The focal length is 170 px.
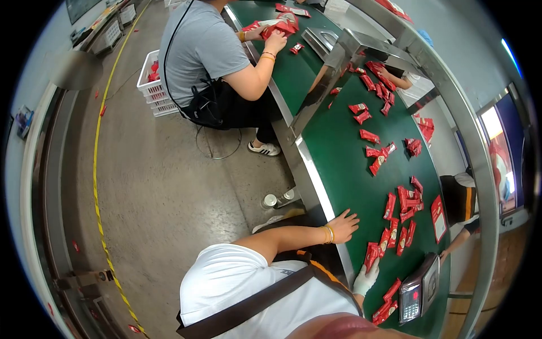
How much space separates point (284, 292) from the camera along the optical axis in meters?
0.200

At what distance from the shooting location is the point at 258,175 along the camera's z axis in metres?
1.234

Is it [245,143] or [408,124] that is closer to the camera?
[408,124]

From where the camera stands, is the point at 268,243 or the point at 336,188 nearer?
the point at 268,243

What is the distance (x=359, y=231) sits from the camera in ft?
1.932

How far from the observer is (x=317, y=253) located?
0.636 meters

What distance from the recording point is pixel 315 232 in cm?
49.0

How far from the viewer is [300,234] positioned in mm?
456

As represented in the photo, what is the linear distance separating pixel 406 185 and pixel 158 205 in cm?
158.5

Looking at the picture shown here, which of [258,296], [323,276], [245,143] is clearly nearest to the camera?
[258,296]

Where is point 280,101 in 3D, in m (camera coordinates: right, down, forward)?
(0.043, -0.277, 0.675)

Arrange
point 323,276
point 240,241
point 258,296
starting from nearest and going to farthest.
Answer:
point 258,296 → point 323,276 → point 240,241

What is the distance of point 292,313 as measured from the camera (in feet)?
0.536

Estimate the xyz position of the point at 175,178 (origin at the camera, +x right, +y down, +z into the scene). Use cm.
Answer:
(-67.7, 6.3, 111.4)

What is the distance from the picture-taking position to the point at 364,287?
0.455 metres

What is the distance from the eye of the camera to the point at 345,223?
53.8 cm

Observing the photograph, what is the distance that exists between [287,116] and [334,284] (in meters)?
0.593

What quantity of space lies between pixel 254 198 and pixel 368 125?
0.861 metres

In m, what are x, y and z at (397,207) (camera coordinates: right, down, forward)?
(0.631, 0.188, 0.677)

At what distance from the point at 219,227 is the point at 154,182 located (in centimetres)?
59.8

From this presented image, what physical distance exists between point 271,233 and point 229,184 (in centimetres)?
80.0

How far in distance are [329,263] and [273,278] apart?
1.823ft

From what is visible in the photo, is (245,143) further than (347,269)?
Yes
